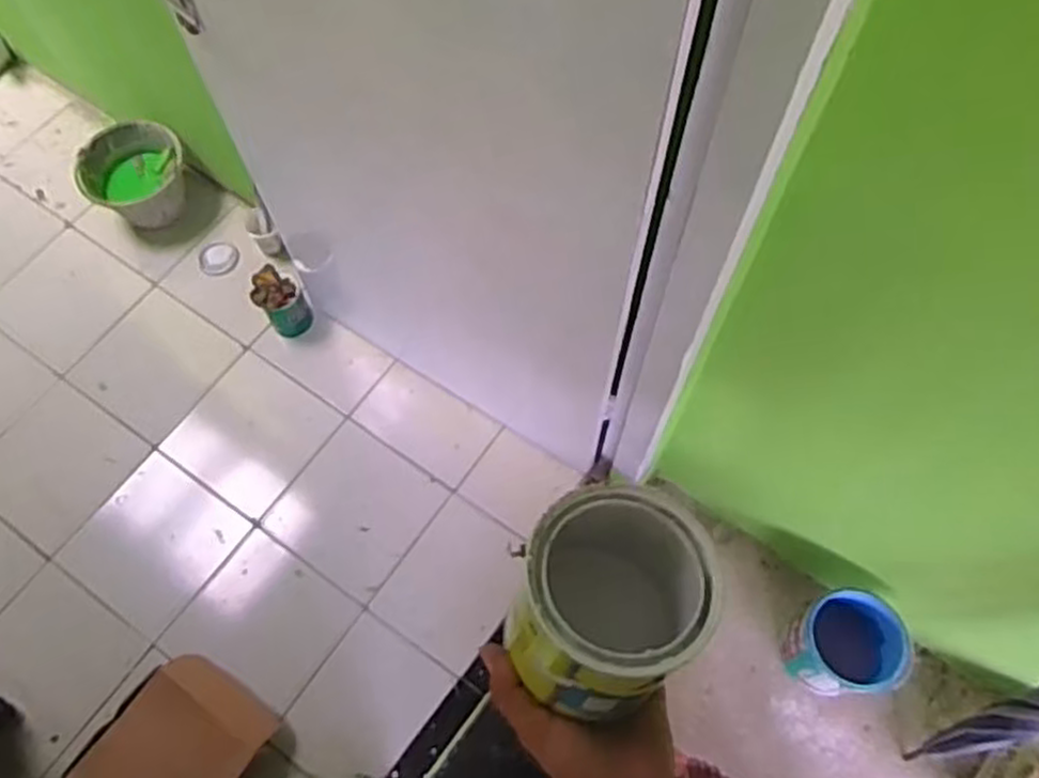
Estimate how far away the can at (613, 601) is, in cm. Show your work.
Edges: (611, 481), (609, 719)
True size ≈ 13.7 cm
Size in the image = √((611 - 609)² + (719 - 481)²) = 238 px
Focal length ≈ 810 px
Distance from the camera = focal length · true size / size in the image = 810 · 13.7 / 238 = 46.6 cm
